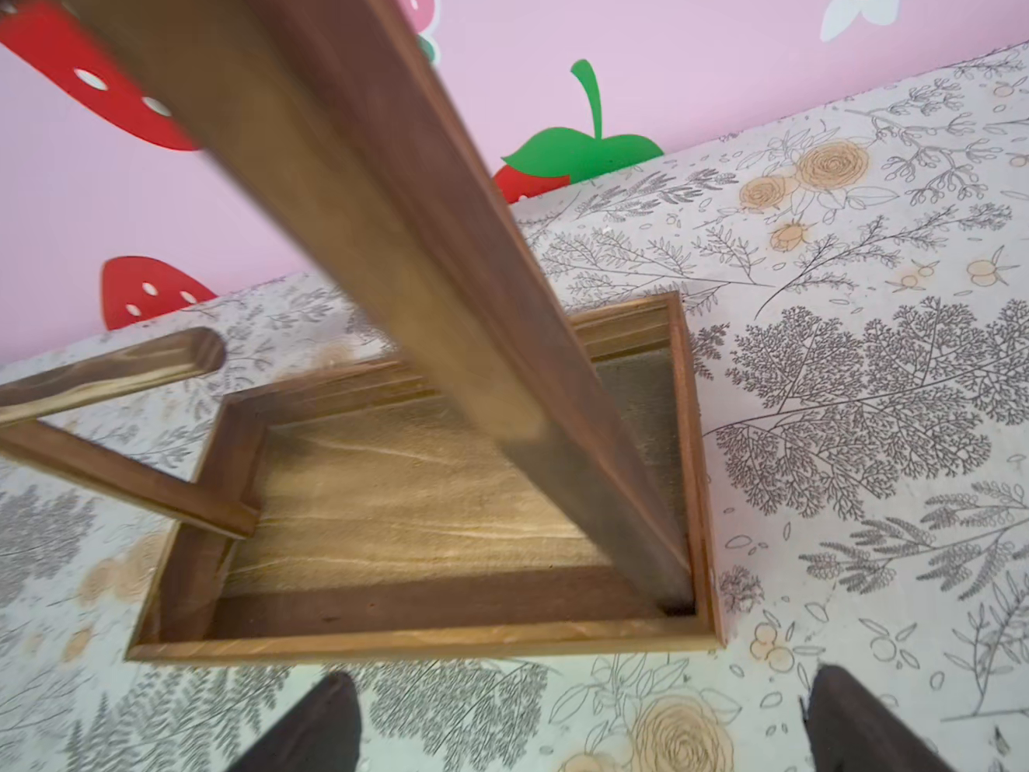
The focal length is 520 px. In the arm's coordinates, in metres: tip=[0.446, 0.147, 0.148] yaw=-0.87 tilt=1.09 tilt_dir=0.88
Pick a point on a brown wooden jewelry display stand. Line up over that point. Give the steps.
Brown wooden jewelry display stand: at (395, 522)
Spot straight below the gripper: (696, 745)
Error right in the image ~ -0.159 m
Error up in the image ~ 0.104 m
Image right, in the arm's axes = (cos(yaw), sin(yaw)) = (cos(-0.87), sin(-0.87)) = (0.645, -0.764)
Image up, in the arm's axes = (-sin(yaw), cos(yaw)) = (0.764, 0.645)
Move = error right * image right + error up * image up = -0.159 * (0.645, -0.764) + 0.104 * (0.764, 0.645) = (-0.023, 0.189) m
New position = tip + move = (0.446, 0.147) + (-0.023, 0.189) = (0.423, 0.336) m
Length of the move = sqrt((-0.023)**2 + 0.189**2) = 0.190 m
Lined up before the move (within 0.02 m)? 0.190 >= 0.02, so no
